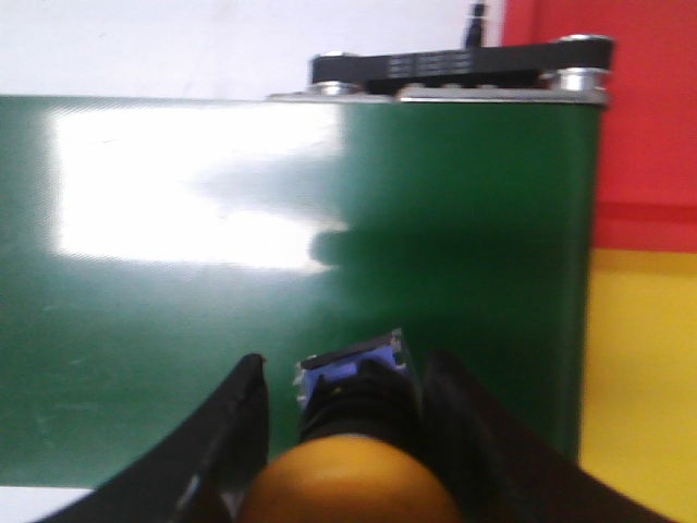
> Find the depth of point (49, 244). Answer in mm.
204mm
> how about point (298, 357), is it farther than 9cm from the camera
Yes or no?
Yes
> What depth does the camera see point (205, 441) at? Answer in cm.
8.0cm
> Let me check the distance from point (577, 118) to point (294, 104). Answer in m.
0.105m
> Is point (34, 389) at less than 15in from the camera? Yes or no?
Yes
